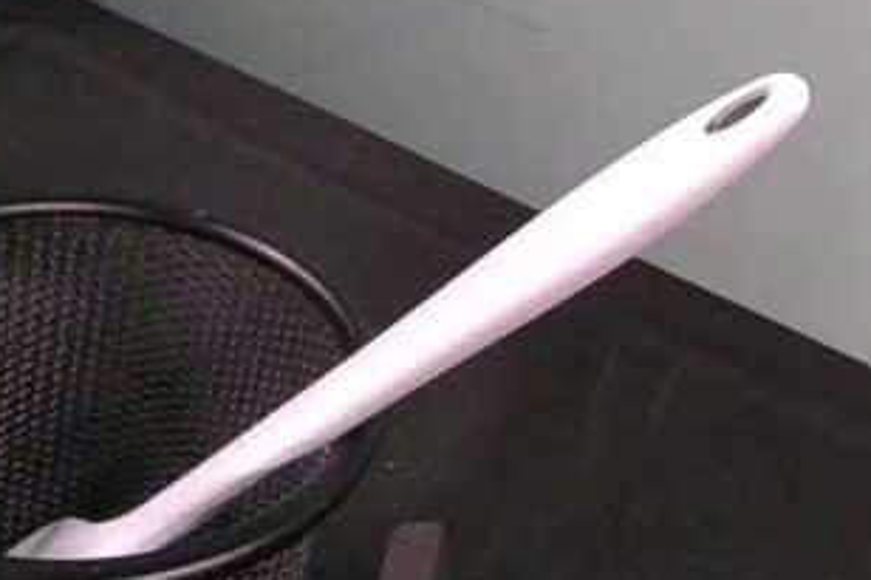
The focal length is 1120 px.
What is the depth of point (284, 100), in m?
0.453
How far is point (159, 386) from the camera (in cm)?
21.8
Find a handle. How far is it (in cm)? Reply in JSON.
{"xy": [674, 171], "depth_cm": 15.5}
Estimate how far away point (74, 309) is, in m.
0.209
